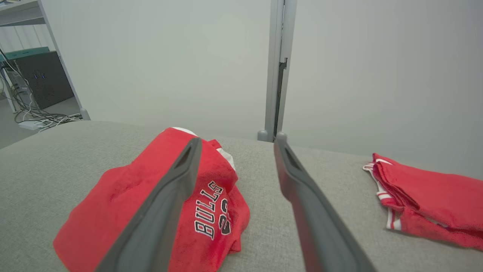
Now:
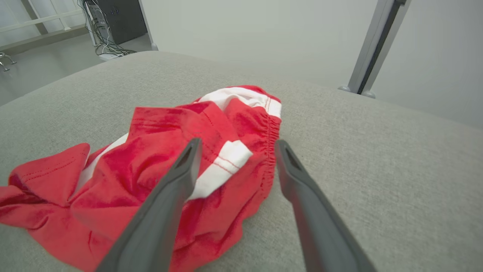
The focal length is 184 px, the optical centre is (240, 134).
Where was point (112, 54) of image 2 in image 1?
[35, 121]
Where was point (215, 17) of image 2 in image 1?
[143, 83]
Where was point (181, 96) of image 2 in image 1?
[98, 172]
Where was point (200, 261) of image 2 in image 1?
out of view
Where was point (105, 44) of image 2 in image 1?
[26, 110]
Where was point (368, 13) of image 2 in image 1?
[263, 76]
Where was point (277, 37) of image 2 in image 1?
[200, 97]
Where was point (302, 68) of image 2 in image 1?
[226, 119]
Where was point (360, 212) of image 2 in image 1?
[241, 253]
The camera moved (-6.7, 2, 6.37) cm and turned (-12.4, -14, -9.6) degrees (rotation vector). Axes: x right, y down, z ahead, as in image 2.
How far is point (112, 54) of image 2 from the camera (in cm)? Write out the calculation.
Match in image 1: (35, 121)
Lens distortion: too large to triangulate
Depth by eye ≈ 152.7 cm
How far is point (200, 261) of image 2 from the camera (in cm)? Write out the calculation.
Match in image 1: out of view, so can't triangulate
Depth by eye ≈ 12.5 cm
